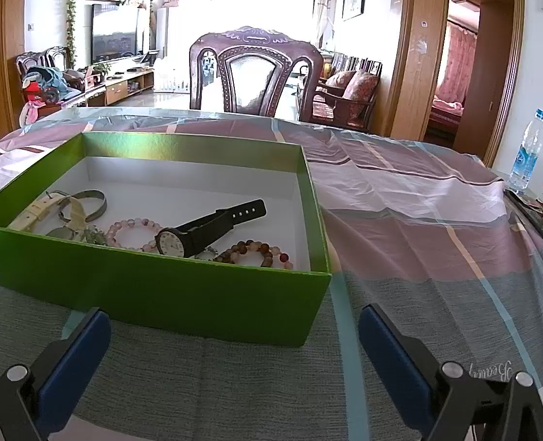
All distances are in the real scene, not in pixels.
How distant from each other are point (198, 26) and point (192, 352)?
595.6 centimetres

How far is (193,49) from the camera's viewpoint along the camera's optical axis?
0.872 metres

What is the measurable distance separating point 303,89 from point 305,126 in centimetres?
35.2

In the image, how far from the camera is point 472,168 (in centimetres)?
60.1

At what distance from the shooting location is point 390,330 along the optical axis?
89 millimetres

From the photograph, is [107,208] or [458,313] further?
[107,208]

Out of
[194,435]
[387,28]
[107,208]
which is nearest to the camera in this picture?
[194,435]

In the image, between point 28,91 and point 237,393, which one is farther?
point 28,91

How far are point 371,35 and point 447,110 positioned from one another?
189.0 centimetres

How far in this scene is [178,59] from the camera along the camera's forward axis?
4.355 metres

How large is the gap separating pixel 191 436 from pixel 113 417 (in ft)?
0.159

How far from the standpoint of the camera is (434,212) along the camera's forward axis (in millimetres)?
398

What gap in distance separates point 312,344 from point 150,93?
4876mm

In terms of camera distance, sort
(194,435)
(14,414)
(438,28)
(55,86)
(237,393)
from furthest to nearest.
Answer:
1. (55,86)
2. (438,28)
3. (237,393)
4. (194,435)
5. (14,414)

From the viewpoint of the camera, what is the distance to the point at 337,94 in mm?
2692

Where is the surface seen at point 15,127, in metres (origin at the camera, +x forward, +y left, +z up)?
(2.173, 2.643, 1.014)

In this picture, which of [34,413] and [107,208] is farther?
[107,208]

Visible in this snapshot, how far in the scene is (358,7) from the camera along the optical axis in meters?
2.999

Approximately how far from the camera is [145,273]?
0.158m

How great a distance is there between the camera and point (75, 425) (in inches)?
4.61

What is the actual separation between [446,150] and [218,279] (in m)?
0.748

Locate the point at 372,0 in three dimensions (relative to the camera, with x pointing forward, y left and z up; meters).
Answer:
(2.457, -1.165, 2.345)

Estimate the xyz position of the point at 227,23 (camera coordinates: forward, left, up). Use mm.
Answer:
(4641, 712, 3651)
